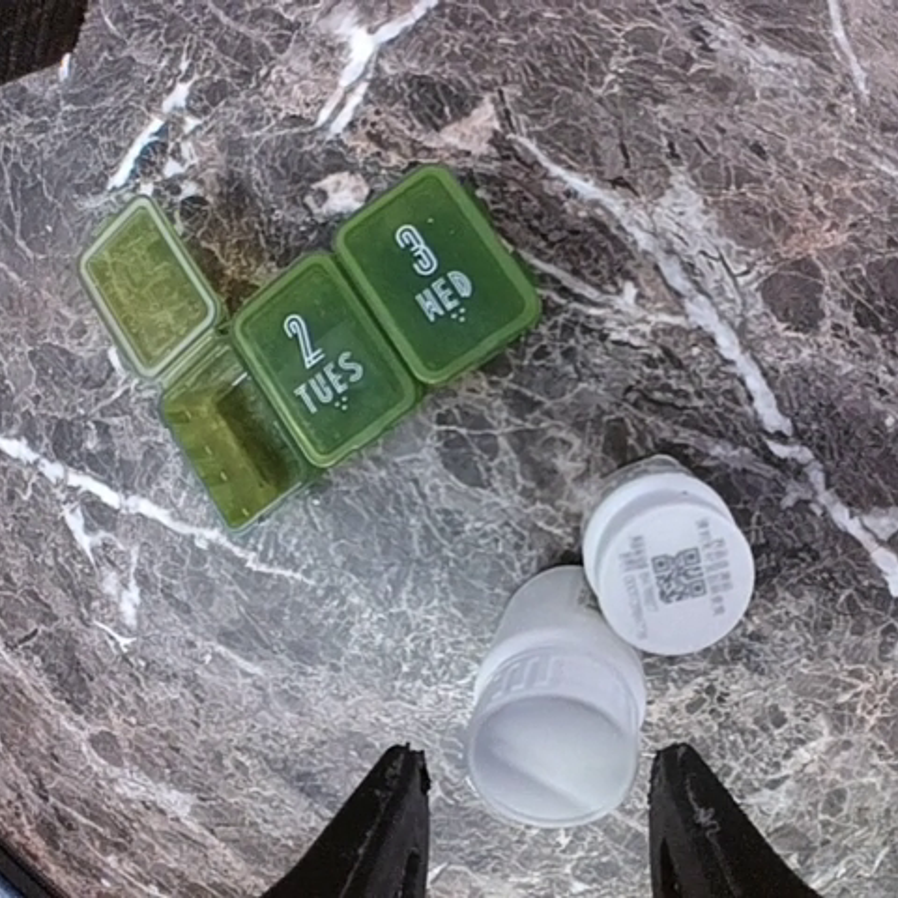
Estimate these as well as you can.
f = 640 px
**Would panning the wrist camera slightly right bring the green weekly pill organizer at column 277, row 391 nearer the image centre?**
no

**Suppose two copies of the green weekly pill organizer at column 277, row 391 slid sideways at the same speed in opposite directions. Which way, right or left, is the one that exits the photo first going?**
left

